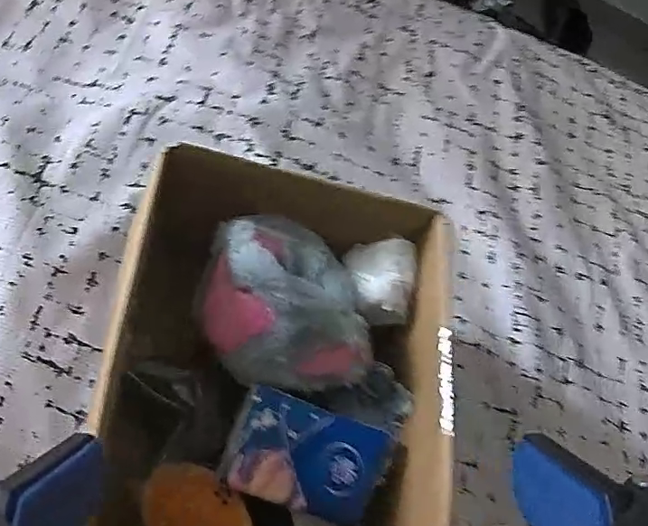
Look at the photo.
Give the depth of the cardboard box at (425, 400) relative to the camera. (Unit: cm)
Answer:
Roughly 32.0 cm
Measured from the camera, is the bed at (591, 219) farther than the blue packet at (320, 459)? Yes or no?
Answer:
Yes
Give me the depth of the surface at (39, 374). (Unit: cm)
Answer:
Roughly 34.0 cm
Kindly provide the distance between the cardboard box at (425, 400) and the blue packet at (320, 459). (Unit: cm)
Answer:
Roughly 5.8 cm
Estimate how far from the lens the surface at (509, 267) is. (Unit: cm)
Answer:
Roughly 48.5 cm
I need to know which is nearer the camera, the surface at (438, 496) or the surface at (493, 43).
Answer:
The surface at (438, 496)
